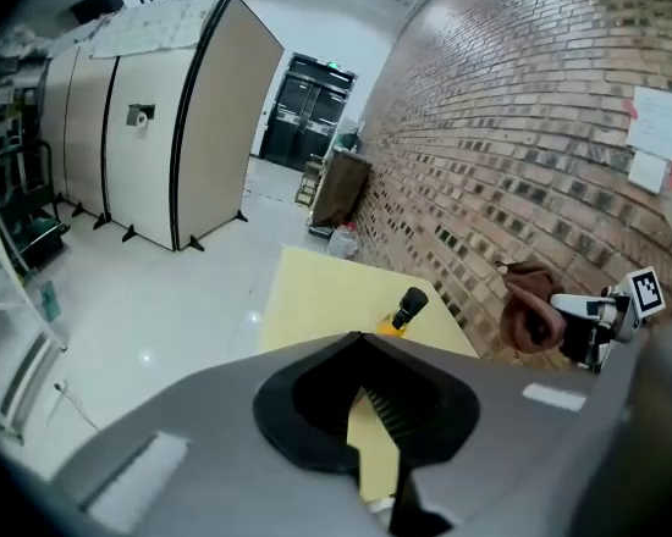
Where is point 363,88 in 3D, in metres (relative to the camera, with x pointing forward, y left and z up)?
(3.373, -0.565, 4.554)

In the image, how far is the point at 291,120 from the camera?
12.952 ft

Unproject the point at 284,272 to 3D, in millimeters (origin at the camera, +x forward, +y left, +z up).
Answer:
(492, 139, -12)

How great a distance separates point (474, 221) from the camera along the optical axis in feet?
1.870

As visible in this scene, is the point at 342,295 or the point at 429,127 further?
the point at 429,127

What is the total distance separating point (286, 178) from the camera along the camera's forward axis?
394.9cm

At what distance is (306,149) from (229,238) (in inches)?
156.64

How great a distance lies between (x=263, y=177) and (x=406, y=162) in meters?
3.223

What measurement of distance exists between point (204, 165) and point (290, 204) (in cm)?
178.7

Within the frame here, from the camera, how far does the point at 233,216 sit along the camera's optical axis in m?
1.917

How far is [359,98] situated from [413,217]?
4.781 m

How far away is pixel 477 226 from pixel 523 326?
0.507 metres

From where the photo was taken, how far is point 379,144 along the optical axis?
1.928 m

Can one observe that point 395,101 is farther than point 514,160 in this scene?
Yes

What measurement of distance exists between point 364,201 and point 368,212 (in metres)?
0.271

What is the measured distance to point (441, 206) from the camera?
2.503 feet

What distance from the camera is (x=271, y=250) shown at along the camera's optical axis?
180.7 centimetres

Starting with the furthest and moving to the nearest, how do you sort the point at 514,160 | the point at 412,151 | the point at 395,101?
the point at 395,101 → the point at 412,151 → the point at 514,160

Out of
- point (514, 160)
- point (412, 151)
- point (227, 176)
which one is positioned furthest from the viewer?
point (227, 176)

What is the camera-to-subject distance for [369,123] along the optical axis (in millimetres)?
2766

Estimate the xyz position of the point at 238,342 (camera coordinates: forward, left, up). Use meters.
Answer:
(1.030, 0.577, -0.443)

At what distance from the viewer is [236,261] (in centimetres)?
151.2

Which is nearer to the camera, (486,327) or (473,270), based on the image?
(486,327)
